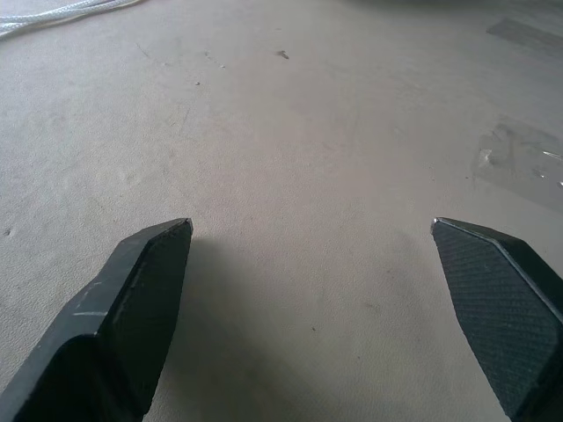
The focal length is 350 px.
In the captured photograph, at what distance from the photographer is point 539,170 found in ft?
0.478

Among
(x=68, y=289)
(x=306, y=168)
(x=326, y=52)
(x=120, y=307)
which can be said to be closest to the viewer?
(x=120, y=307)

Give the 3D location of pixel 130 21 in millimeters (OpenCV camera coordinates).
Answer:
(-85, -108, 192)

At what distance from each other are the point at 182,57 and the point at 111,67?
0.034 m

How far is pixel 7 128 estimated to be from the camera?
128 millimetres

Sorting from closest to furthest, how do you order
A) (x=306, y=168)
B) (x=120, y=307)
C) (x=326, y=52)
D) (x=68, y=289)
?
1. (x=120, y=307)
2. (x=68, y=289)
3. (x=306, y=168)
4. (x=326, y=52)

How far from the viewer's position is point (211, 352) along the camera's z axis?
0.288 feet

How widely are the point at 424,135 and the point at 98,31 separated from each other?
17.5 cm

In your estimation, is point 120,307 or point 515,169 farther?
point 515,169

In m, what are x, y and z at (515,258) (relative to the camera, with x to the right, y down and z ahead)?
(0.047, 0.009, 0.068)

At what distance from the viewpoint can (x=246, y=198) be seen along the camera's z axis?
0.121m

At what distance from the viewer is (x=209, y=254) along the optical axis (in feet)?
0.349

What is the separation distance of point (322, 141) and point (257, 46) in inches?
3.29

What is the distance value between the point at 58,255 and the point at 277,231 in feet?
0.213

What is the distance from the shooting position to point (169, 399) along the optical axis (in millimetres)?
79

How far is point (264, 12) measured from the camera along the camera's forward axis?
0.219 m

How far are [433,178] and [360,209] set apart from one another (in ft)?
0.125

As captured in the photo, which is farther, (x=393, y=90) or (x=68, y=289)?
(x=393, y=90)

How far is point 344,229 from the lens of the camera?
117 millimetres

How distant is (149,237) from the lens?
7.5 cm

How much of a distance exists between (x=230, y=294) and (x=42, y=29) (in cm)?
17.7

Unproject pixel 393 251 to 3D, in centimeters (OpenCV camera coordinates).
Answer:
(3.6, 1.3, 11.3)

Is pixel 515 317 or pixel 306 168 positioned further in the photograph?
pixel 306 168
